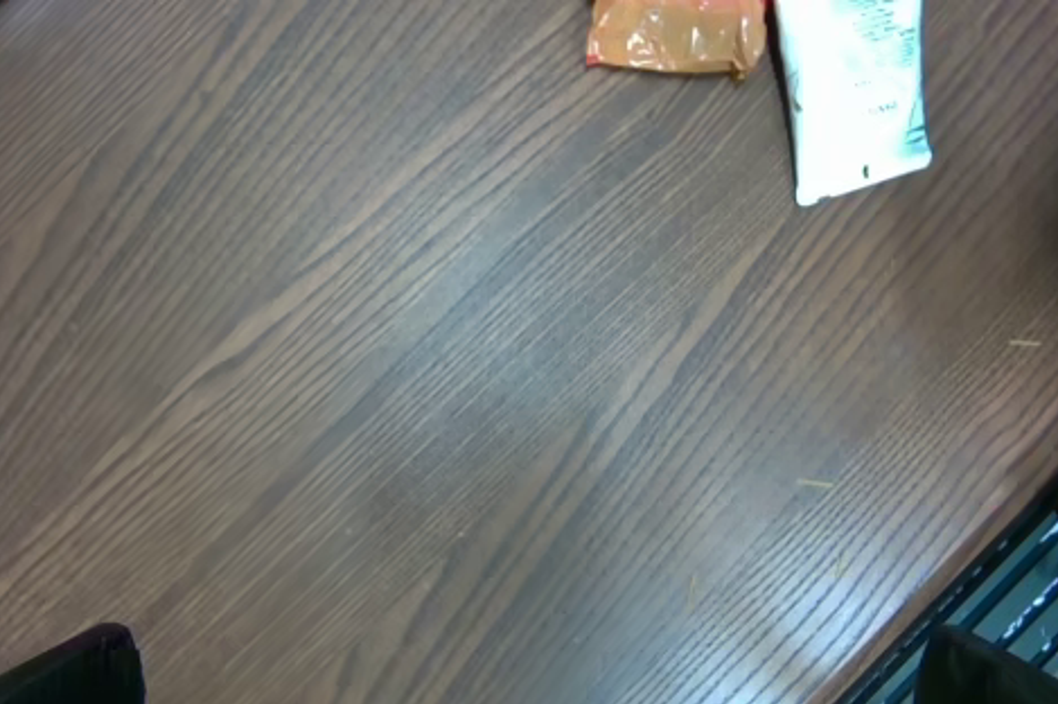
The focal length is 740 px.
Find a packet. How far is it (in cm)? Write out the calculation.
Location: (653, 34)
Edge pixels: (589, 38), (763, 38)
Span in the image = 763 - 589 = 174 px
Real span ≈ 8.9 cm
Depth = focal length * real span / span in the image = 740 * 8.9 / 174 = 37.9 cm
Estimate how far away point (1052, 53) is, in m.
0.396
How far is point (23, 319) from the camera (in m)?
0.384
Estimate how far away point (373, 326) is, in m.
0.388
